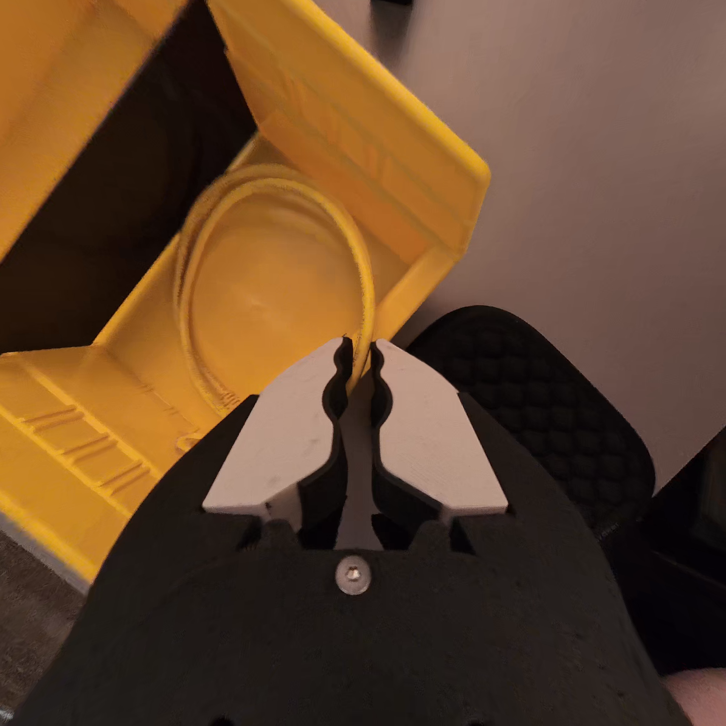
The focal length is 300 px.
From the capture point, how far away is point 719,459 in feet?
0.988

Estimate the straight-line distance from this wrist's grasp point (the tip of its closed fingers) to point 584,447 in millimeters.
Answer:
161

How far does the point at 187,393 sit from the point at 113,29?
0.237 m

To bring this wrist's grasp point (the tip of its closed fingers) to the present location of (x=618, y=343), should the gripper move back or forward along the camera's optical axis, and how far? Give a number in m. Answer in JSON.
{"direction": "forward", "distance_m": 0.061}

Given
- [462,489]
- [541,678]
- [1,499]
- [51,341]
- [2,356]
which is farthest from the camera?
[51,341]

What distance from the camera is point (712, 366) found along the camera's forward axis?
0.667ft

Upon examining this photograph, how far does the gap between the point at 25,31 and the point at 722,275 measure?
0.455 metres

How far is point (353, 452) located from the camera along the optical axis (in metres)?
0.216

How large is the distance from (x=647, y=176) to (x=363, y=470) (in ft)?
0.877

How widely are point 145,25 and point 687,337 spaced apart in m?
0.400

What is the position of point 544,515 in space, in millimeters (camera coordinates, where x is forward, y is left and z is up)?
(62, -37, -31)

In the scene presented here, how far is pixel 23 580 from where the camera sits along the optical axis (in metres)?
1.049

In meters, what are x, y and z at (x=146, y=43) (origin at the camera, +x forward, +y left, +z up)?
(0.194, 0.138, 0.203)

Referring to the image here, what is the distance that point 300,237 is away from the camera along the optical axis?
203 mm

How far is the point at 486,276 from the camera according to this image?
204 mm

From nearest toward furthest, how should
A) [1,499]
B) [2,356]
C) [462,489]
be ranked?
[462,489]
[1,499]
[2,356]

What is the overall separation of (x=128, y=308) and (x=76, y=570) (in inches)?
6.13

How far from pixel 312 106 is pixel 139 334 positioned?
18.0cm

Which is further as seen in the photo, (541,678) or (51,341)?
(51,341)

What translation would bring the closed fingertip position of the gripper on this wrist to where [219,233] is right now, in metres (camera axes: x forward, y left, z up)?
(0.059, 0.095, 0.077)

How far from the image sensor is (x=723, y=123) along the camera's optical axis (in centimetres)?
19.0

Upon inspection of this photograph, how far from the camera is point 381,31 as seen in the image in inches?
7.56

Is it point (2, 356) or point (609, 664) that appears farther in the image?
point (2, 356)

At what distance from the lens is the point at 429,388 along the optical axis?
97 millimetres

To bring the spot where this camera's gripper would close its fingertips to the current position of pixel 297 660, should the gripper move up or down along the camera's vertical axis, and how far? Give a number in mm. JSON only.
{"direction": "down", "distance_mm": 49}

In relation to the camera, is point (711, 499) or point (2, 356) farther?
point (711, 499)

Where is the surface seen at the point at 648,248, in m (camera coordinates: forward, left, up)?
(0.198, -0.186, 0.075)
